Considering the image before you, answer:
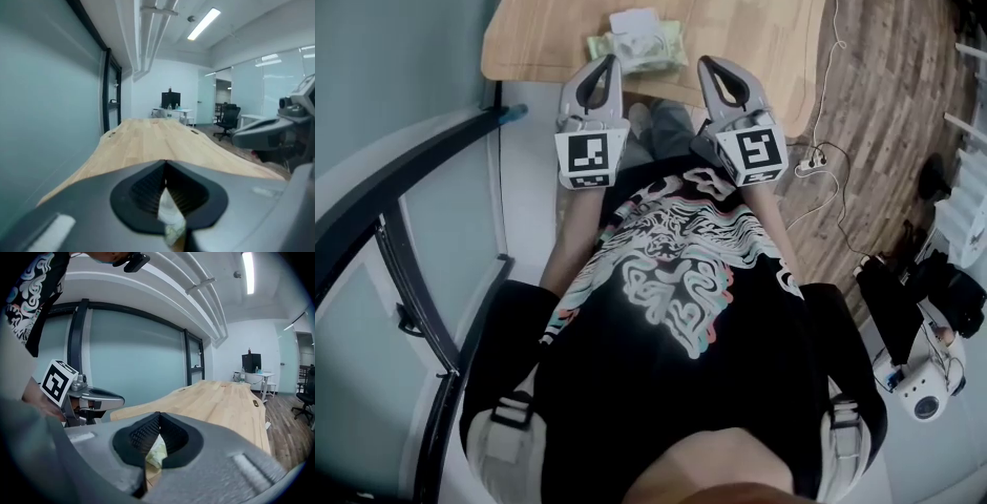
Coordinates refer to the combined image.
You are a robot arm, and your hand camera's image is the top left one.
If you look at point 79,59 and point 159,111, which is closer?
point 79,59

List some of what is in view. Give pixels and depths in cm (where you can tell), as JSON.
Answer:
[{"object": "pack", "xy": [172, 226]}, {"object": "monitor", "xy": [171, 101], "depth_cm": 249.5}, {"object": "long table", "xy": [156, 138], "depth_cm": 68.5}, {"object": "office chair", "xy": [228, 120], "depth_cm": 253.2}]

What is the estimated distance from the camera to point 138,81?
3.029 metres

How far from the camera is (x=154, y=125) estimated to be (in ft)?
3.487

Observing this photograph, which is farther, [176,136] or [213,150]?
[176,136]

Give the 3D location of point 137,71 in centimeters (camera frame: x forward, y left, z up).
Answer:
(293.8, 69.8, 181.9)

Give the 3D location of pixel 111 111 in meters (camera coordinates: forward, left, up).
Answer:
(1.835, 0.915, 0.287)

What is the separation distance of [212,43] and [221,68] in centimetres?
108.8

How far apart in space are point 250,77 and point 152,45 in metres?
3.280

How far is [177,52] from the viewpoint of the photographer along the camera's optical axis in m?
2.980

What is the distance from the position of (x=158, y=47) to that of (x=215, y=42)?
89.78 inches

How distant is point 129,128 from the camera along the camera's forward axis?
2.914 feet

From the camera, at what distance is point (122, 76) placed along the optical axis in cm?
202.4

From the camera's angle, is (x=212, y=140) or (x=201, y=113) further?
(x=201, y=113)

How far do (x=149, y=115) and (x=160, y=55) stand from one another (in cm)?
217.9

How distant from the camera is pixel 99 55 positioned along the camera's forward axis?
1.013m

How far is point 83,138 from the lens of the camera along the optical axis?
91.7cm

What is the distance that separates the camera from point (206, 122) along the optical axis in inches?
152.51
